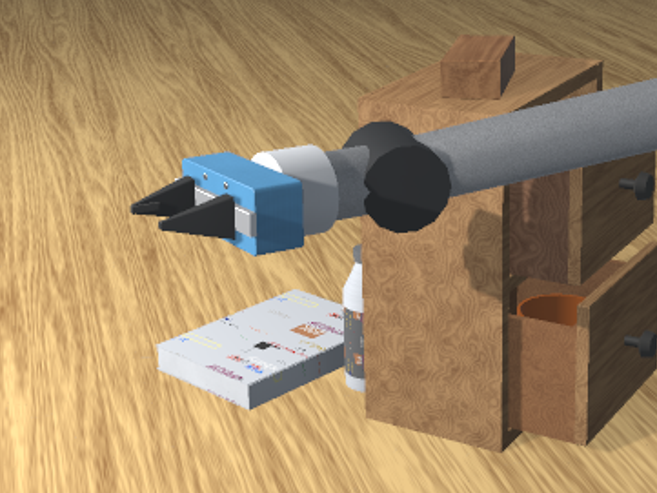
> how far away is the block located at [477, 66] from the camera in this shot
135 centimeters, roughly.
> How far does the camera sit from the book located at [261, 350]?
Its depth is about 159 centimeters.
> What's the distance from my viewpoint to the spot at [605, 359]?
Looks like 141 centimeters.
